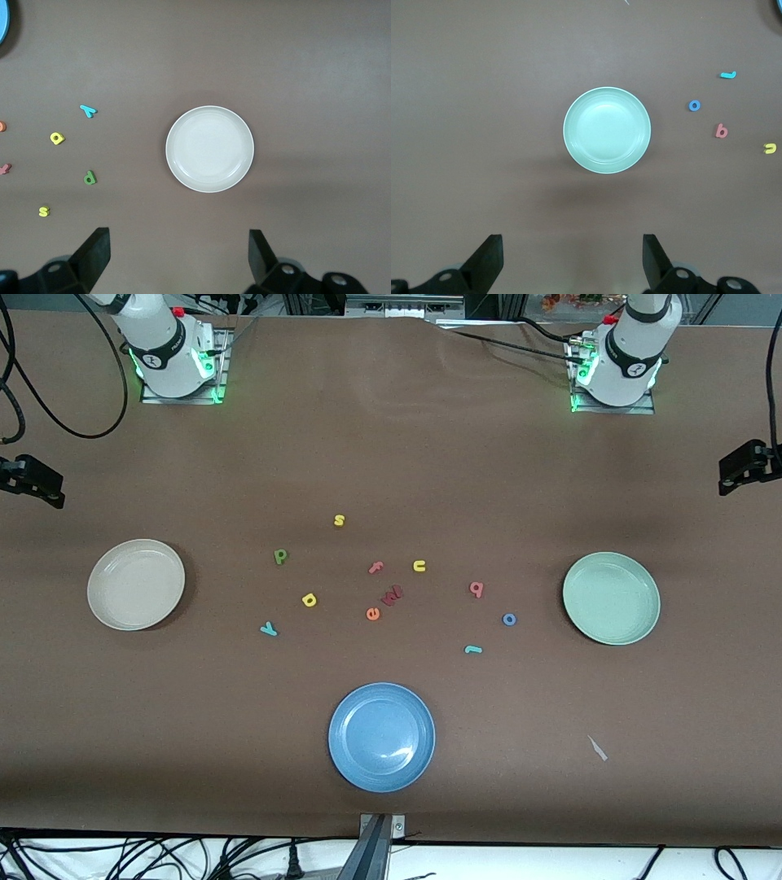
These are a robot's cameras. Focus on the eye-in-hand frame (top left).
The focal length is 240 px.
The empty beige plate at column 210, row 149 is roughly 20 cm across.
